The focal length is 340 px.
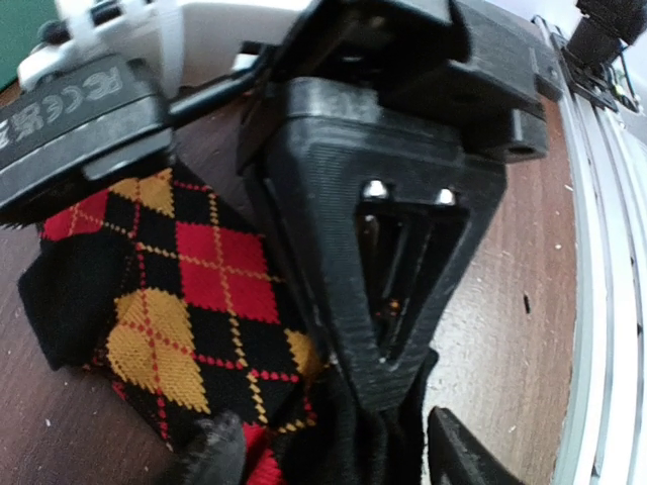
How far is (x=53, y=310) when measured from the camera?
0.291ft

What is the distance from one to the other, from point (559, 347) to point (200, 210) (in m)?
0.168

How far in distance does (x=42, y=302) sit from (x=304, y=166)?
105 mm

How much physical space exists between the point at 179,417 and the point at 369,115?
10.1 centimetres

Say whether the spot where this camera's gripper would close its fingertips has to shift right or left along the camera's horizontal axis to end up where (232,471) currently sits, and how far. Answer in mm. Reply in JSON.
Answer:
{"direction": "left", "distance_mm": 27}

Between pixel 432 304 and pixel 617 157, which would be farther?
pixel 617 157

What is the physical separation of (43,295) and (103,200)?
0.144 ft

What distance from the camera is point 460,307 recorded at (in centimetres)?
13.4

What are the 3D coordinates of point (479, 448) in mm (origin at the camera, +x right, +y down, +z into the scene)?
(35, 47, 67)

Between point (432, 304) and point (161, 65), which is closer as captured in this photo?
point (161, 65)

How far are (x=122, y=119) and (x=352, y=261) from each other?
0.059 metres

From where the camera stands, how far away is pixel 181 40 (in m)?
0.066

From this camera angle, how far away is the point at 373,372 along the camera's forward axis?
0.298ft

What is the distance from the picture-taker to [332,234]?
0.074 metres

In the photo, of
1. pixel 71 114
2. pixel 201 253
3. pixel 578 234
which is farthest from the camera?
pixel 578 234

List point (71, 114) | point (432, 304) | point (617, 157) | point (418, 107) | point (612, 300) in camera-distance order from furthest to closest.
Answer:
point (617, 157), point (612, 300), point (432, 304), point (418, 107), point (71, 114)

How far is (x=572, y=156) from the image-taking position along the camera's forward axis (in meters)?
0.207

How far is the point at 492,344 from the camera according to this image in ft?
0.417

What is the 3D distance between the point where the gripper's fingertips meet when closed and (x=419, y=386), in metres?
0.031

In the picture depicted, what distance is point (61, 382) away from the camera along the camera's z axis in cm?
9.6

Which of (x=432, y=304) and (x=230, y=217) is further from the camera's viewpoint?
(x=230, y=217)

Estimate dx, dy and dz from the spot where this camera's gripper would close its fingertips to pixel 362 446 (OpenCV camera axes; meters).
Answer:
(0.008, 0.007, -0.001)

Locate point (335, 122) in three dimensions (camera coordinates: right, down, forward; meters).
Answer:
(0.000, -0.027, 0.067)

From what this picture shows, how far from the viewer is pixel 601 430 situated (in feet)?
0.358

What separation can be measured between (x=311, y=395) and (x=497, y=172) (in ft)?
0.292

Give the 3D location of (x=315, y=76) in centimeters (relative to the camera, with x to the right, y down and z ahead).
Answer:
(-0.4, -4.0, 7.1)

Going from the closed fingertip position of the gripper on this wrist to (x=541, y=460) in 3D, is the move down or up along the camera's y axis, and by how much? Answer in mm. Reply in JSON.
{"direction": "down", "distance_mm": 33}
